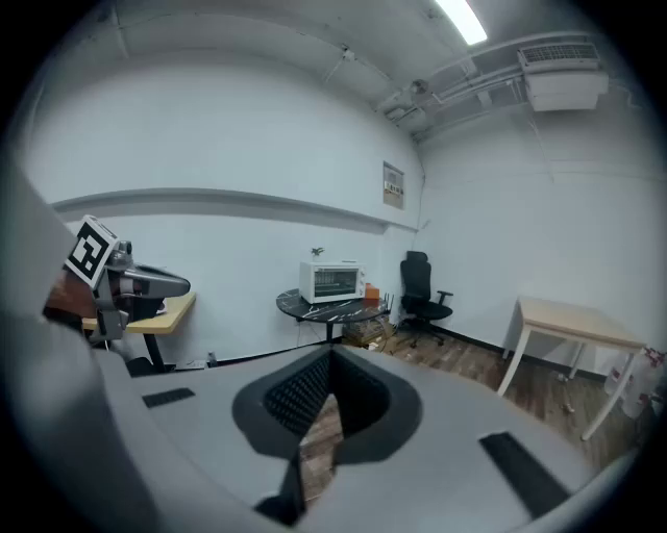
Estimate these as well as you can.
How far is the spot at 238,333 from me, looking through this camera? About 116.5 centimetres.
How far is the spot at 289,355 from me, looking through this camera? About 8.9 centimetres.
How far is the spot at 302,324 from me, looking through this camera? About 148.0 centimetres.
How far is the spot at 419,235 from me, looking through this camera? About 219.0 centimetres.
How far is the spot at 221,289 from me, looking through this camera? About 108.0 centimetres.
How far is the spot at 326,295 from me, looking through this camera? About 99.5 centimetres.
